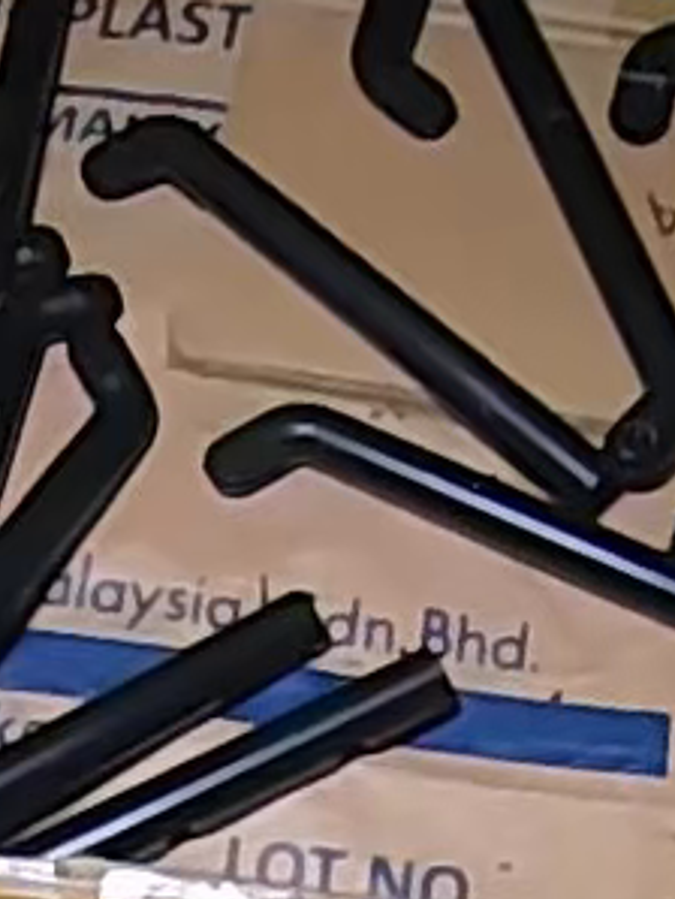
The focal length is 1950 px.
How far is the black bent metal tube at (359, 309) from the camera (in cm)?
74.2
